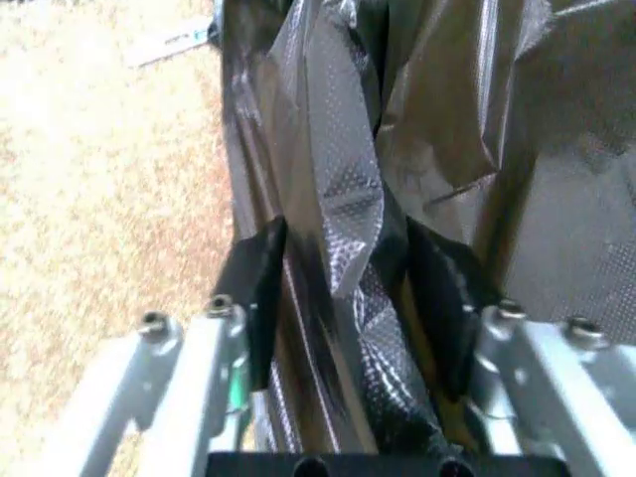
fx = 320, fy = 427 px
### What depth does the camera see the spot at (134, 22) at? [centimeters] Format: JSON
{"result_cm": 32}

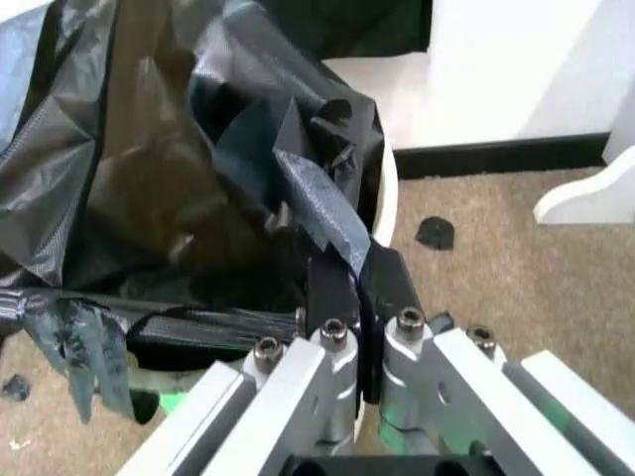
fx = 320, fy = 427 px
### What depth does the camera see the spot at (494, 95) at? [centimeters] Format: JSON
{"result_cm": 57}

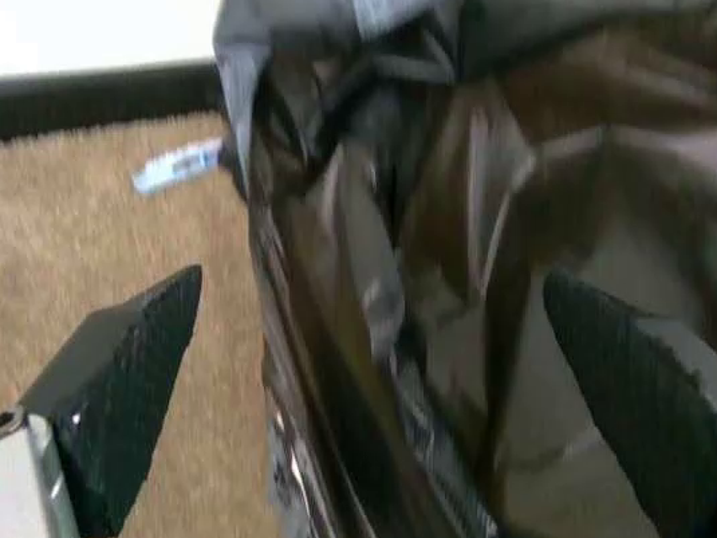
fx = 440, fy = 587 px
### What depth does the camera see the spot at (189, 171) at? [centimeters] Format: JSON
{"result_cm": 45}

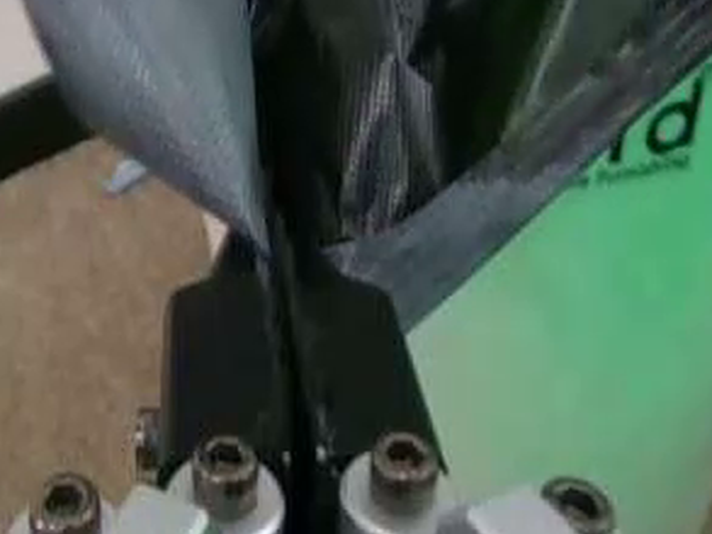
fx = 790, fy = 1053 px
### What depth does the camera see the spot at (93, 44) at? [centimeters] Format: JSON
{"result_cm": 12}

